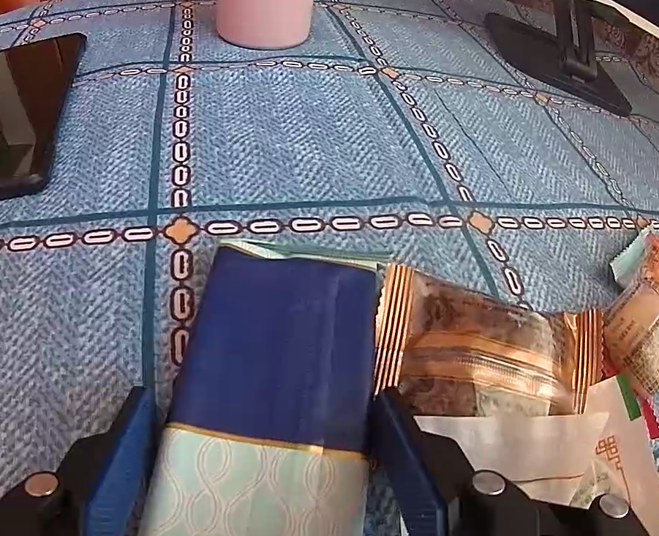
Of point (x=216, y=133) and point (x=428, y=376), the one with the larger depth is point (x=216, y=133).
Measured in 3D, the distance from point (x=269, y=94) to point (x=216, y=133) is 0.047 m.
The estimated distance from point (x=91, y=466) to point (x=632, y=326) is 0.181 m.
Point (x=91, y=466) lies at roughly 0.074 m from the camera.
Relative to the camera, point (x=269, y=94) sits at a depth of 0.226 m.
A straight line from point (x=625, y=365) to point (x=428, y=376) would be 0.091 m long.
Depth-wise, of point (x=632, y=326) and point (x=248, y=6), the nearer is point (x=632, y=326).
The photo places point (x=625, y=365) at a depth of 0.144 m.
